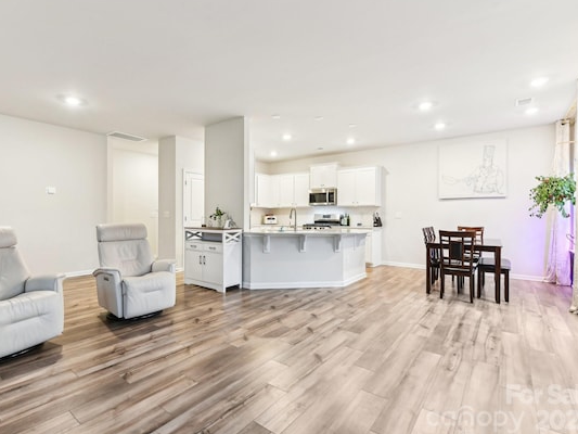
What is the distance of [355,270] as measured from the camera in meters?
5.56

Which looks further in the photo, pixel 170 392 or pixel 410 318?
pixel 410 318

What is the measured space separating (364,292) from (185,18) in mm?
4036

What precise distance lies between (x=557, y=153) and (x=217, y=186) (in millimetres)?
5659

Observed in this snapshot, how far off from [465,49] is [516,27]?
0.42 metres

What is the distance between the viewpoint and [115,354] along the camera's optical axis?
2.56 m

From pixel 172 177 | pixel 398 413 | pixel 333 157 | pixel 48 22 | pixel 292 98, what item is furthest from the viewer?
pixel 333 157

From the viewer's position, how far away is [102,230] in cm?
371

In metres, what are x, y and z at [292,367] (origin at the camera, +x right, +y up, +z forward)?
(0.02, -1.15, 2.42)

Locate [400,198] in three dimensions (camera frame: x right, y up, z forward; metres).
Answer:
(2.47, 0.42, 7.18)

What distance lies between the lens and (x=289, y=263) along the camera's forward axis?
4.99 m

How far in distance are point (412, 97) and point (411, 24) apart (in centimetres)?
177

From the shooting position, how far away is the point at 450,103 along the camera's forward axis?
463cm

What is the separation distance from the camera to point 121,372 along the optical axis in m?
2.26

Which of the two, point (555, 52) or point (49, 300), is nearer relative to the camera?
point (49, 300)

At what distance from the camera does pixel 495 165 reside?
6.14 metres

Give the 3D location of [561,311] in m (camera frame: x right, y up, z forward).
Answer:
(3.22, -1.13, 3.94)

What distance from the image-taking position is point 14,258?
2984 mm

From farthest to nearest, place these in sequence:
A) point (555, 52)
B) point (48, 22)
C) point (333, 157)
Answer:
point (333, 157), point (555, 52), point (48, 22)

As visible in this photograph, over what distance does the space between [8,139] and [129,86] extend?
2781 mm

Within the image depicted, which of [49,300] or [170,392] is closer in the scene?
[170,392]

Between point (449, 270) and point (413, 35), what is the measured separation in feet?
10.1

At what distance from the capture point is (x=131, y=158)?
25.2 ft
